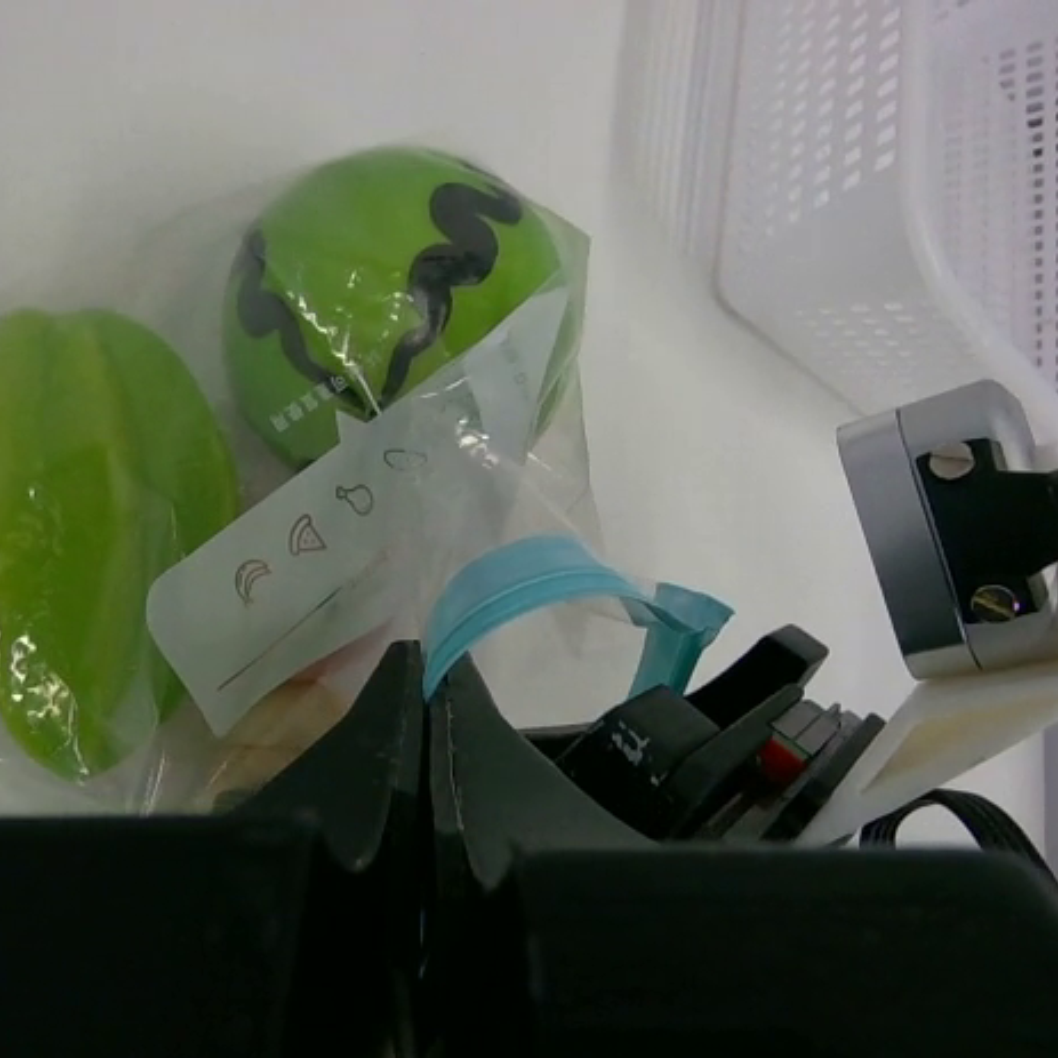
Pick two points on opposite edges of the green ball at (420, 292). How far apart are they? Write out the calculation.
Real size ≈ 7.2 cm
Edge pixels: (223, 325), (564, 269)
Size in pixels = √((564 - 223)² + (325 - 269)²) = 346 px
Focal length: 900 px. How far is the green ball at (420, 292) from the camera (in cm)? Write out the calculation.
Distance from the camera = focal length × real size / size in pixels = 900 × 7.2 / 346 = 18.7 cm
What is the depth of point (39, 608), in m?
0.151
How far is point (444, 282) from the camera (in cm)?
17.4
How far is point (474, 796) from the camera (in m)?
0.084
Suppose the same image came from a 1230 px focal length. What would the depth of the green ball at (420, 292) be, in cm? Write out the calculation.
Distance from the camera = focal length × real size / size in pixels = 1230 × 7.2 / 346 = 25.6 cm
